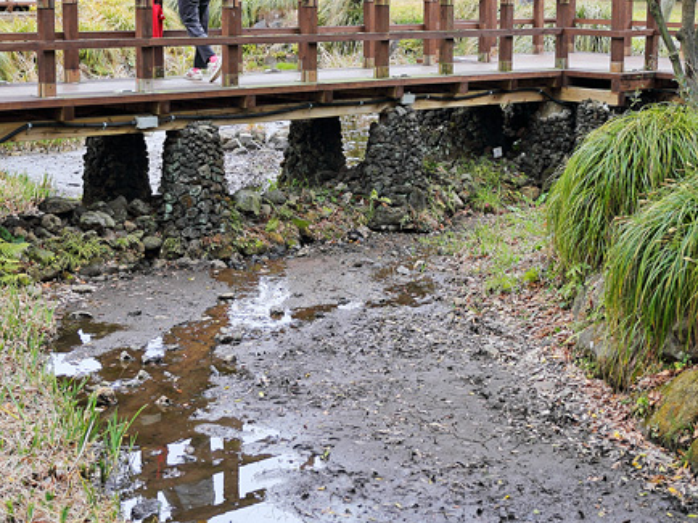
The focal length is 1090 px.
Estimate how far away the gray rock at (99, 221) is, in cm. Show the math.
Edges: (79, 221), (115, 221)
True span ≈ 36.2 cm
Span in the image = 115 − 79 = 36 px
Distance = focal length × true span / span in the image = 1090 × 36.2 / 36 = 1096.1 cm
